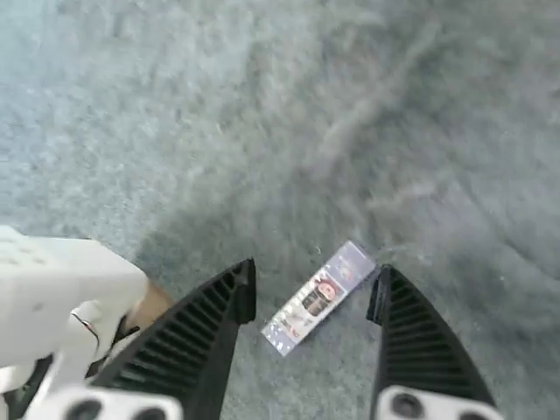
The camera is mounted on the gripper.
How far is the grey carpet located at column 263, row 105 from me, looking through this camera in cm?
approximately 21.3 centimetres
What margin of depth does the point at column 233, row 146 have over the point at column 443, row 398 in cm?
approximately 13.9 centimetres
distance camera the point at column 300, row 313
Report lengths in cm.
approximately 18.9 centimetres
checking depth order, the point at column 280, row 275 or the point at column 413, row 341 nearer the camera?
the point at column 413, row 341
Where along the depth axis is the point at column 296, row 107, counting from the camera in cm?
approximately 20.7 centimetres
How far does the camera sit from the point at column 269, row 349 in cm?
approximately 19.8 centimetres
